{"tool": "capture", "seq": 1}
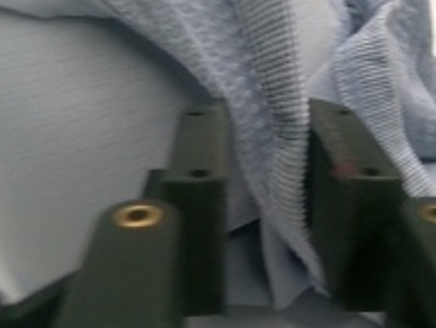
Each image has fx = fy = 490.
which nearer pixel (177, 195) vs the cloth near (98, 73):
Pixel (177, 195).
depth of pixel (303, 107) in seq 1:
110 mm.
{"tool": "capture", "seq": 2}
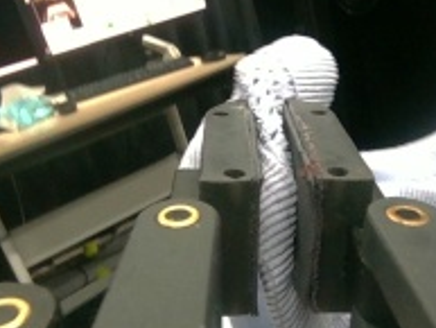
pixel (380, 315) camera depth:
79 mm.
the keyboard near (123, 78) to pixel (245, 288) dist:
1646 mm.
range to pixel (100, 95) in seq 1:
131 mm.
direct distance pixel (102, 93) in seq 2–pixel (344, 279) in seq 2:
1571 mm.
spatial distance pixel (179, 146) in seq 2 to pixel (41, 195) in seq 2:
541 mm.
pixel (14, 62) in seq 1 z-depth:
136 mm.
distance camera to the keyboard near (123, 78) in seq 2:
1672 mm.
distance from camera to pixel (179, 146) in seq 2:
1949 mm.
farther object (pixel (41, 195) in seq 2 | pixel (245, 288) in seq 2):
Pixel (41, 195) in seq 2.
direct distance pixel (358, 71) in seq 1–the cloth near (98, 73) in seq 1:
73 mm.
